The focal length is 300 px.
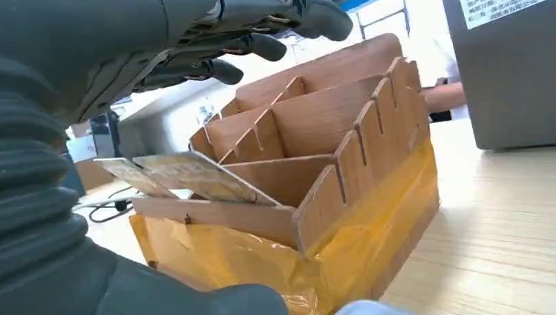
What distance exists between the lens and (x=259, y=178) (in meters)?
0.170

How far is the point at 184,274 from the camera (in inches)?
8.73

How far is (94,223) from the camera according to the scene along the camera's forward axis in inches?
20.86

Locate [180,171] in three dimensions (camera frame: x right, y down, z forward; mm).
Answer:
(-42, 6, 128)

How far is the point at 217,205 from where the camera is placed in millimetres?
158

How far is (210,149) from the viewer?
1.040 feet

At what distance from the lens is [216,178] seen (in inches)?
4.78

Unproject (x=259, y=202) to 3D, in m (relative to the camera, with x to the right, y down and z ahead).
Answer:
(-0.008, 0.020, 0.133)

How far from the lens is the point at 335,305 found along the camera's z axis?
0.122 meters

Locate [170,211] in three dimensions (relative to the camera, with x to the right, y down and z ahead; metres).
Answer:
(-0.074, 0.038, 0.205)

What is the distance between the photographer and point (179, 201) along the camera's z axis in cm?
19.1

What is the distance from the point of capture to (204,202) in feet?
0.552
